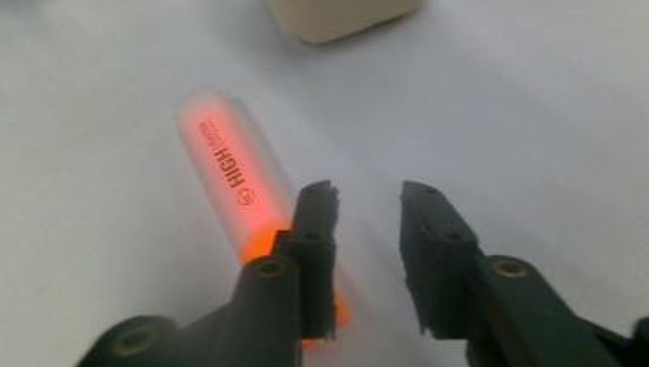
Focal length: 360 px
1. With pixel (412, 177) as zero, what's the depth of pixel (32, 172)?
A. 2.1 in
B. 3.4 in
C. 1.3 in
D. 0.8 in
C
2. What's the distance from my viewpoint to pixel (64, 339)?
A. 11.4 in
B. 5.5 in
B
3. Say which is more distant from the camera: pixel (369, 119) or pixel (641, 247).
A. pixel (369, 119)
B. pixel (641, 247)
A
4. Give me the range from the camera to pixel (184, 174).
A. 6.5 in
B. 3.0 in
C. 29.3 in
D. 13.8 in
A
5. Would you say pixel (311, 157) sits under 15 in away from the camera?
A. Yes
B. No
A
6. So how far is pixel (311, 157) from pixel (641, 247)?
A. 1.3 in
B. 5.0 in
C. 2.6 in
B
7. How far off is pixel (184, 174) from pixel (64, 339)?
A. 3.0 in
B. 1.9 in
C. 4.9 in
A
